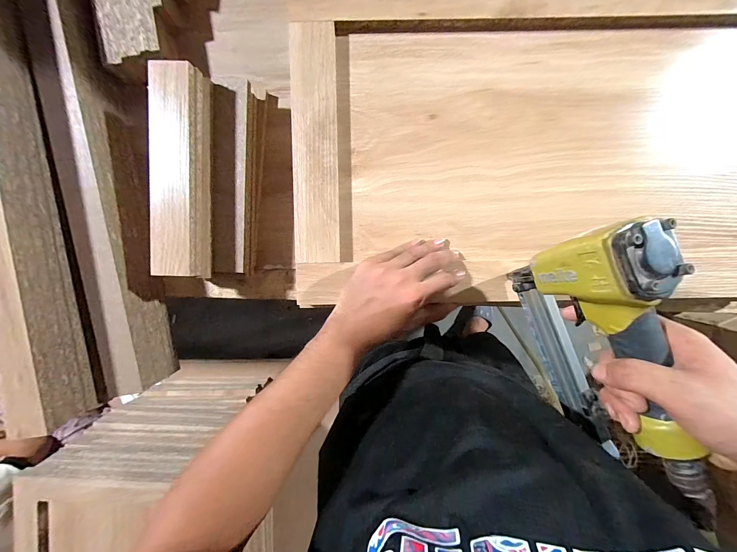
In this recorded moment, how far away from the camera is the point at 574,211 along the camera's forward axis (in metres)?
0.411

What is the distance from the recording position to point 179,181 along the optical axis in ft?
1.469

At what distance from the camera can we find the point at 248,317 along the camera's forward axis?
1.588 meters

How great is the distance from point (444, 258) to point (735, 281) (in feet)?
1.264

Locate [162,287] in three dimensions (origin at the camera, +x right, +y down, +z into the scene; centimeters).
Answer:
(-36.4, 2.1, 55.8)

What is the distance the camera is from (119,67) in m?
0.486

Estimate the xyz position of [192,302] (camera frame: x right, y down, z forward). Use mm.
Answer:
(-747, 113, 1342)

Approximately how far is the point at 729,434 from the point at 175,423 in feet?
3.792

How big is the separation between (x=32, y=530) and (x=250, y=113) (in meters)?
1.039

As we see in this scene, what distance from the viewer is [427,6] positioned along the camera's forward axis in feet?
1.262

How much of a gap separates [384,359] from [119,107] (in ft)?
2.000

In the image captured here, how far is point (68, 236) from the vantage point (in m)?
0.476

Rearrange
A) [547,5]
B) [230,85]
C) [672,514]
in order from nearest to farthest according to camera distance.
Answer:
[672,514] → [547,5] → [230,85]

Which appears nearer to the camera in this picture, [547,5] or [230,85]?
[547,5]

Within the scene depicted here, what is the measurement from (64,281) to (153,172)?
0.729ft

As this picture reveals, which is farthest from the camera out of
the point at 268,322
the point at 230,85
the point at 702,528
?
the point at 268,322

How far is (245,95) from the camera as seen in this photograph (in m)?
0.482

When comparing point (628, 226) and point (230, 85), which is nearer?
point (628, 226)

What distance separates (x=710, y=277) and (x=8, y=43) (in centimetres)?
98.8

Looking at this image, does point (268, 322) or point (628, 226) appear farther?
point (268, 322)

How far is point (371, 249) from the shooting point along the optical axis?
42.1 centimetres

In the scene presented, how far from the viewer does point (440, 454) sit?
284mm

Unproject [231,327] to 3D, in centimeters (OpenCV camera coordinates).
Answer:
(-66.0, 25.0, 152.3)
